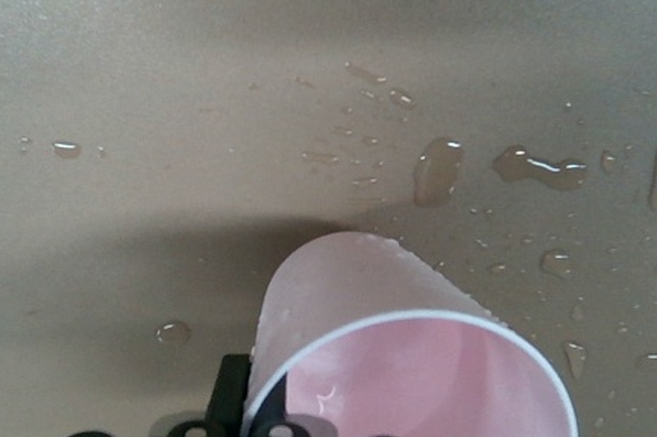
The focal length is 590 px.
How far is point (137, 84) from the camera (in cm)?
19.2
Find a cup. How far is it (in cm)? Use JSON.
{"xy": [384, 351], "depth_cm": 21.6}
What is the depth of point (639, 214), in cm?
21.8
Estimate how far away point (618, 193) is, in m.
0.21
